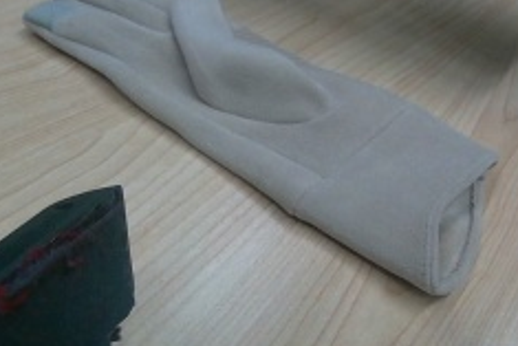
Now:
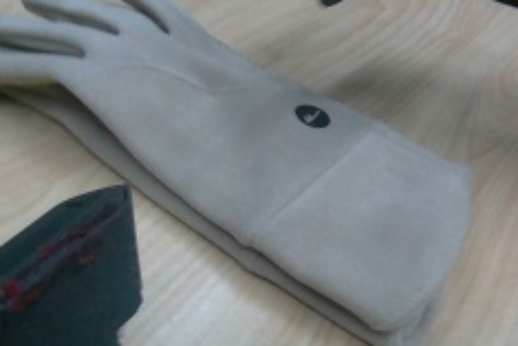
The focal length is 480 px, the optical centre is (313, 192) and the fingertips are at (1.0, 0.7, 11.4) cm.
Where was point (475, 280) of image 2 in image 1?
[509, 235]
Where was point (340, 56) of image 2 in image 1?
[378, 19]
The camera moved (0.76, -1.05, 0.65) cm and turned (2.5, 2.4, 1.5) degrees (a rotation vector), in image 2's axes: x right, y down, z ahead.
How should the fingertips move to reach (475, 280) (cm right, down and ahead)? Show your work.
In image 1: (509, 235)
Lens distortion: small
Without the rotation = (509, 235) rotated by (-2.5, -2.4, -1.5) degrees = (488, 251)
Disparity in y = 251 − 280 = -29 px
Pixels from centre = 251 − 192 = 59 px
Depth = (focal length × move down − pixels from centre × move ahead) / disparity = (480 × (-1.05) − 59 × 0.65) / (-29) = (-504 − 38.35) / (-29) = -542.35 / (-29) = 18.7 cm
Right of the camera = (x − centre x) × depth / focal length = (475 − 313) × 18.7 / 480 = 6.3 cm
Down from the camera = (y − centre y) × depth / focal length = (280 − 192) × 18.7 / 480 = 3.4 cm
From the fingertips = (right, down, depth) − fingertips = (6.3, 3.4, 18.7) − (1.0, 0.7, 11.4) = (5.3, 2.7, 7.3) cm
If I closed now, would that point be between the fingertips? no
